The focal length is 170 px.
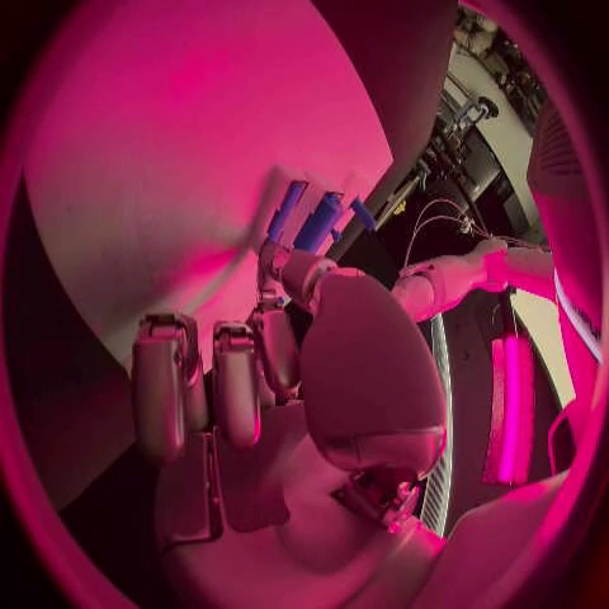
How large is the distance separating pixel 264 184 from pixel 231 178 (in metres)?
0.026

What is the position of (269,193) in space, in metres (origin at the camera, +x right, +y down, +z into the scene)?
(-0.020, -0.056, 0.099)

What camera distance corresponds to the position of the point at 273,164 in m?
0.086

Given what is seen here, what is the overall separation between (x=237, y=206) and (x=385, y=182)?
14.94 inches

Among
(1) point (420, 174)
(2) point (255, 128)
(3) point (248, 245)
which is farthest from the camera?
(1) point (420, 174)

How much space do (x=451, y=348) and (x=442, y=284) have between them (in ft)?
7.136

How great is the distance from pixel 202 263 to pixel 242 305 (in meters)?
0.113

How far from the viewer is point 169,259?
7.4 centimetres

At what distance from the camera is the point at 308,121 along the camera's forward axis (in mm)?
77

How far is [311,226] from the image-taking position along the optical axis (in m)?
0.133

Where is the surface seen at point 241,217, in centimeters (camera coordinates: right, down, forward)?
(-3.8, -4.4, 10.0)

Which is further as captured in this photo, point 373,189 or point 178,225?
point 373,189

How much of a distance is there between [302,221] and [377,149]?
14.1cm

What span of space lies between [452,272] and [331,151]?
15.72 inches

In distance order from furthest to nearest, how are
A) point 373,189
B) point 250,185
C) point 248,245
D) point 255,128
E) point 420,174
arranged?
point 420,174 > point 373,189 > point 248,245 > point 250,185 > point 255,128

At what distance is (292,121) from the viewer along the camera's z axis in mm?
71

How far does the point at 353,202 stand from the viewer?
0.222 meters

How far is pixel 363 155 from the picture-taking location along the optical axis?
0.506ft

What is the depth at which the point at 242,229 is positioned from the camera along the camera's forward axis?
11.0 cm

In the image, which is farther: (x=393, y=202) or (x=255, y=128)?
(x=393, y=202)

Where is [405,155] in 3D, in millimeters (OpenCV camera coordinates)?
(235, -268, 287)

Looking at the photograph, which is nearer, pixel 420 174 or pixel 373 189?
pixel 373 189

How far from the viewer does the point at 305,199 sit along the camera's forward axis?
0.114 metres
